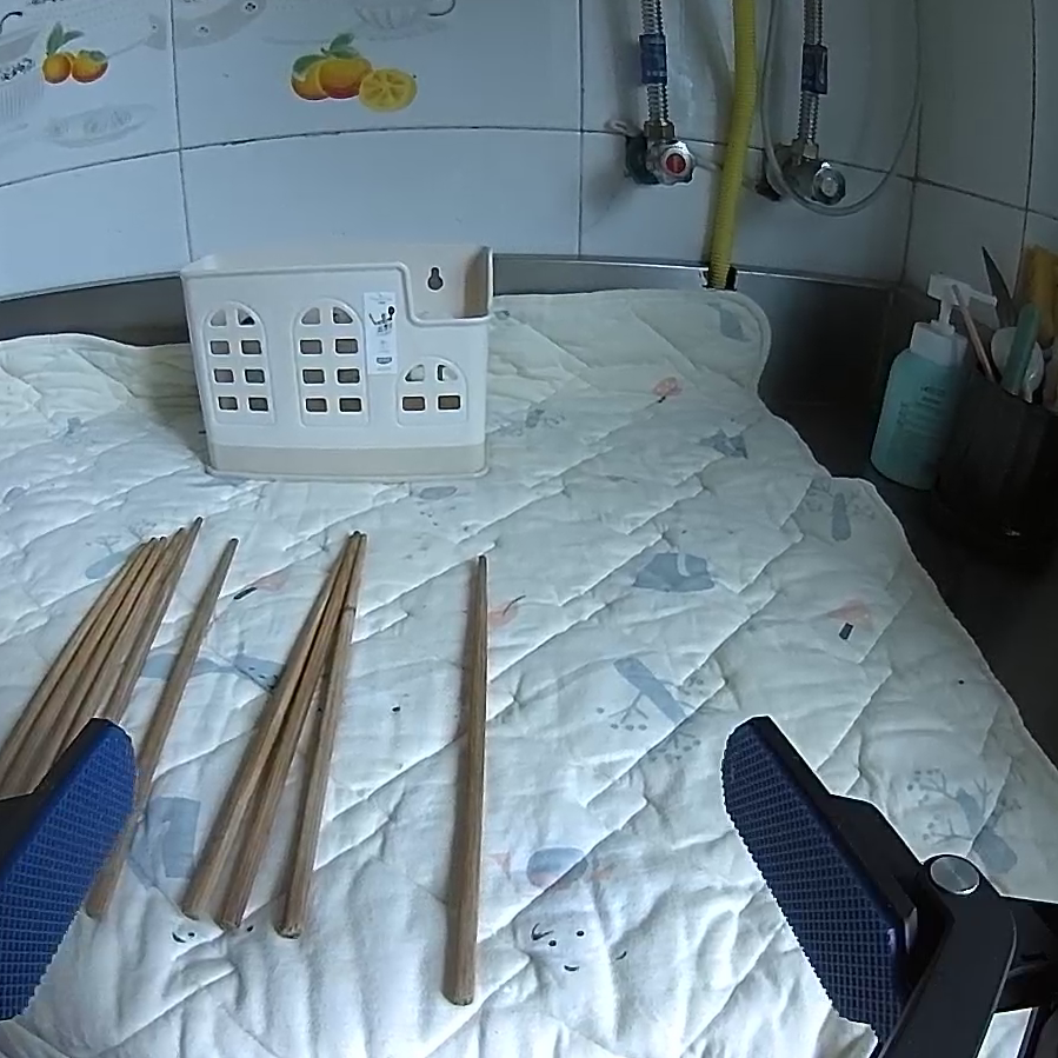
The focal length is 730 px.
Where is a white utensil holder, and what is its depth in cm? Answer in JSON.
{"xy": [330, 371], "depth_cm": 44.0}
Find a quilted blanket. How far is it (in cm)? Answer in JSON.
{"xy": [650, 1057], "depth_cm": 16.7}
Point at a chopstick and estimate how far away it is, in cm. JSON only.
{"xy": [467, 850], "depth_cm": 23.4}
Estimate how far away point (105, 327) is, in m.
0.581
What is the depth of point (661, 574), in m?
0.371
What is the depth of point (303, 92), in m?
0.505
